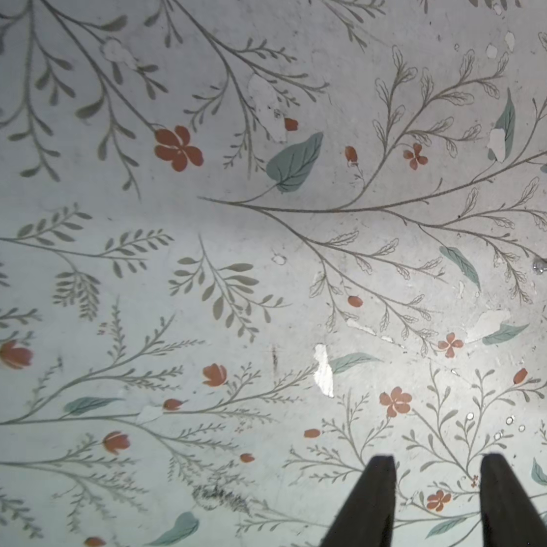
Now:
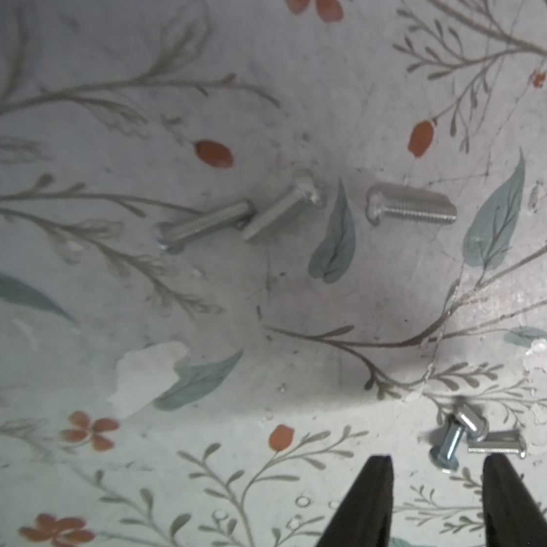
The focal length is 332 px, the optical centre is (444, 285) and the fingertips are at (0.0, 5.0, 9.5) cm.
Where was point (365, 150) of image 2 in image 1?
out of view
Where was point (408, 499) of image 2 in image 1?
out of view
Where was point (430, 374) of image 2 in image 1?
out of view
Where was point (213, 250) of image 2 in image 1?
[542, 277]
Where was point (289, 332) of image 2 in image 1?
out of view
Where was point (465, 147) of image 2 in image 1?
out of view
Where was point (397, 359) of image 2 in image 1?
out of view
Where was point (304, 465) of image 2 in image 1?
[521, 396]
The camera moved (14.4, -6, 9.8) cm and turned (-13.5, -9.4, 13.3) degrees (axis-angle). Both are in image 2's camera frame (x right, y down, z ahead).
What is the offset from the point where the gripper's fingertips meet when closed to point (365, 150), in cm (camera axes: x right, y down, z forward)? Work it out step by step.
Same point in image 1: out of view, so can't triangulate
Estimated depth: about 8.3 cm
Right of the camera: about -2.0 cm
Down from the camera: about -3.2 cm
Offset = (right, down, depth) - fingertips = (-2.0, -3.2, 8.3) - (0.0, 5.0, 9.5) = (-2.0, -8.2, -1.2) cm
Between the fingers? no
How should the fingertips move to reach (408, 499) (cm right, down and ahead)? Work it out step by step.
Same point in image 1: out of view, so can't triangulate
Estimated depth: about 13.1 cm
Right of the camera: about -1.4 cm
Down from the camera: about 7.9 cm
Offset = (right, down, depth) - fingertips = (-1.4, 7.9, 13.1) - (0.0, 5.0, 9.5) = (-1.4, 2.9, 3.6) cm
Between the fingers? no
